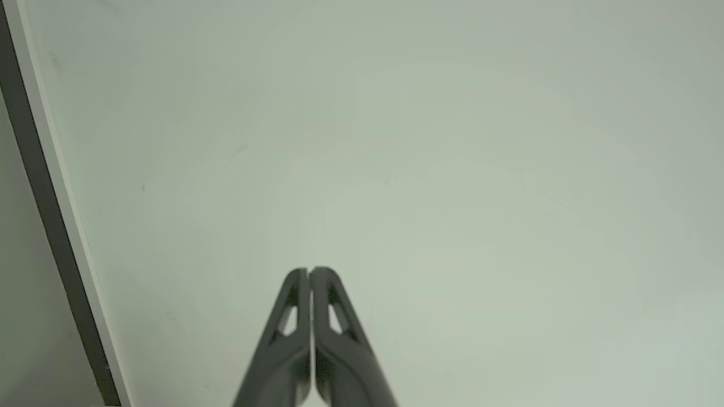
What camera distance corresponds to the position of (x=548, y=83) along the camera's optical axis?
0.666 m

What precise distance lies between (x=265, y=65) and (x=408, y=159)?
26.7cm

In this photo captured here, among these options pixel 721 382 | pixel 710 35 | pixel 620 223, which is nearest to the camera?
pixel 710 35

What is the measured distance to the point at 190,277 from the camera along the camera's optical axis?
2.450ft

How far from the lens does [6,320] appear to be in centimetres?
57.3

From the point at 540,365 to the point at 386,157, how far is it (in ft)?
1.912

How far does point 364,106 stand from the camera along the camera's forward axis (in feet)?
2.149

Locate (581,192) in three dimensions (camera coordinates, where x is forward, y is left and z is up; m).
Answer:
(0.742, -0.363, 0.016)

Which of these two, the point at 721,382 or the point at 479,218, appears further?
the point at 721,382

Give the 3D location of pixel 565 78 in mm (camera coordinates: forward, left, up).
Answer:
(665, -295, 181)

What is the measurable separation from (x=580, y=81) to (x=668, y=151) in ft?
0.658

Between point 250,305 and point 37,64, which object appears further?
point 250,305

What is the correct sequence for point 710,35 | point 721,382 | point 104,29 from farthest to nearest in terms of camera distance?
point 721,382
point 710,35
point 104,29

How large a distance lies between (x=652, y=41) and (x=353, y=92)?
0.428m

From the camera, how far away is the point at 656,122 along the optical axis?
702 mm

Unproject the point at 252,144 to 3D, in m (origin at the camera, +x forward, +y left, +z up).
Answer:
(0.660, 0.176, 0.096)

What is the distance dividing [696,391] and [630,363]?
206 mm

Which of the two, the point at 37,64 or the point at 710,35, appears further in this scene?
the point at 710,35

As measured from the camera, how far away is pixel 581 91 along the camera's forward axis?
0.674 meters

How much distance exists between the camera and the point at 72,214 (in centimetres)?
66.3

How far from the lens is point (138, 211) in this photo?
684 mm

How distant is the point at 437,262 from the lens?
0.777 m

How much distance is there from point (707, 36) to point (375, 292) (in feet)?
2.071
